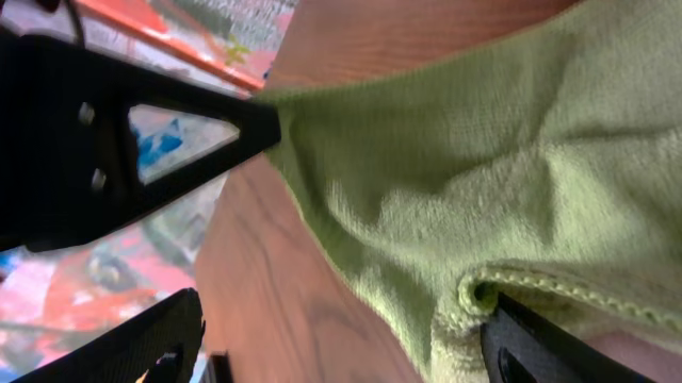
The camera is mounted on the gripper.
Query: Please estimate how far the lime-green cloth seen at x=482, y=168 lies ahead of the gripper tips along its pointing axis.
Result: 94 mm
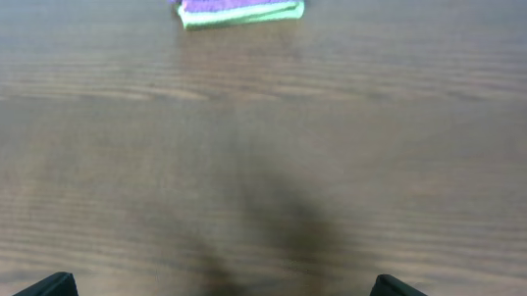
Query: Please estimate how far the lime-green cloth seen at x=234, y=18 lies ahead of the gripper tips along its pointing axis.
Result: 360 mm
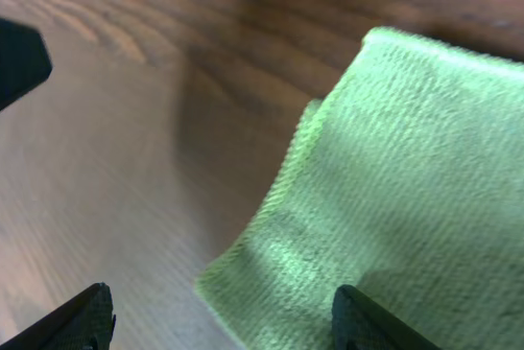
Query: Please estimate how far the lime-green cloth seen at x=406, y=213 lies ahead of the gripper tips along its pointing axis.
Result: 19 mm
